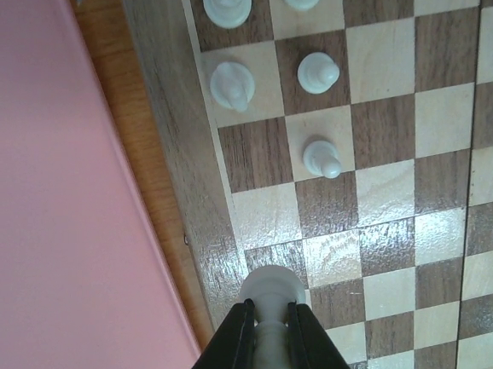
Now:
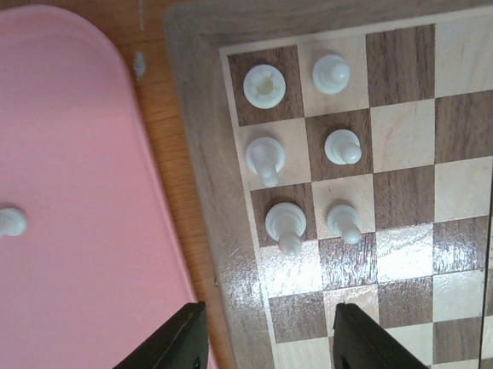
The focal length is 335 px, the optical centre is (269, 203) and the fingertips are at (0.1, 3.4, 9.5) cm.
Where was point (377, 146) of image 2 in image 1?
[354, 73]
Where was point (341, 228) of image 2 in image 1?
[320, 164]
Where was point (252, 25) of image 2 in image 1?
out of view
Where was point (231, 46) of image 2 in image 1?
out of view
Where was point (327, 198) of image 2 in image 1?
[302, 135]
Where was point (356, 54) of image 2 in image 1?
out of view
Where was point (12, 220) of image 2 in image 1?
out of view
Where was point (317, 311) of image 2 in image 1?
[297, 262]
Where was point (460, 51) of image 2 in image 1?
out of view
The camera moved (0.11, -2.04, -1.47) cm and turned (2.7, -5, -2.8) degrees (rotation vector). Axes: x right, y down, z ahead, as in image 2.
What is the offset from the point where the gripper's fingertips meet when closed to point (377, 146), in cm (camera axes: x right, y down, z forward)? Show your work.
Same point in image 1: (354, 73)
Lens distortion: small
Without the rotation = (354, 73) rotated by (-2.7, 5, 2.8) degrees = (390, 93)
Parallax in y = 93 - 146 = -53 px
Pixels from centre = 93 - 203 = -110 px
Depth = (focal length * move down - pixels from centre * move ahead) / parallax = (335 * (-2.04) - (-110) * (-1.47)) / (-53) = (-683.4 - 161.7) / (-53) = -845.1 / (-53) = 15.9 cm
Right of the camera = (x - centre x) * depth / focal length = (377 - 269) * 15.9 / 335 = 5.1 cm
Down from the camera = (y - centre y) * depth / focal length = (146 - 203) * 15.9 / 335 = -2.7 cm
From the fingertips = (right, down, depth) - fingertips = (5.1, -2.7, 15.9) - (0.1, 3.4, 9.5) = (5.0, -6.1, 6.4) cm
Between the fingers? no
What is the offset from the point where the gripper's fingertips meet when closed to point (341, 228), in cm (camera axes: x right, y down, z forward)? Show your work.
Same point in image 1: (320, 164)
Lens distortion: small
Without the rotation = (320, 164) rotated by (-2.7, 5, 2.8) degrees = (352, 183)
Parallax in y = 183 - 228 = -45 px
Pixels from centre = 183 - 203 = -20 px
Depth = (focal length * move down - pixels from centre * move ahead) / parallax = (335 * (-2.04) - (-20) * (-1.47)) / (-45) = (-683.4 - 29.4) / (-45) = -712.8 / (-45) = 15.8 cm
Right of the camera = (x - centre x) * depth / focal length = (341 - 269) * 15.8 / 335 = 3.4 cm
Down from the camera = (y - centre y) * depth / focal length = (228 - 203) * 15.8 / 335 = 1.2 cm
From the fingertips = (right, down, depth) - fingertips = (3.4, 1.2, 15.8) - (0.1, 3.4, 9.5) = (3.3, -2.2, 6.3) cm
Between the fingers? no
